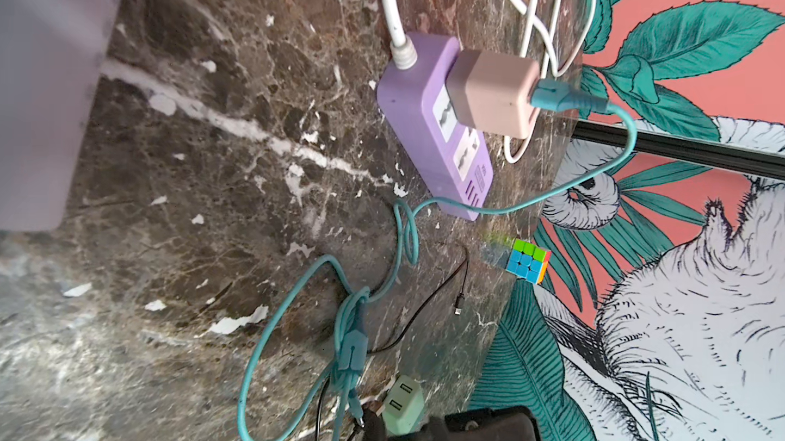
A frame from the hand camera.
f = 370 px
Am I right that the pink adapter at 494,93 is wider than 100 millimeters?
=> no
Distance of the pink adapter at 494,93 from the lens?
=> 19.6 centimeters.
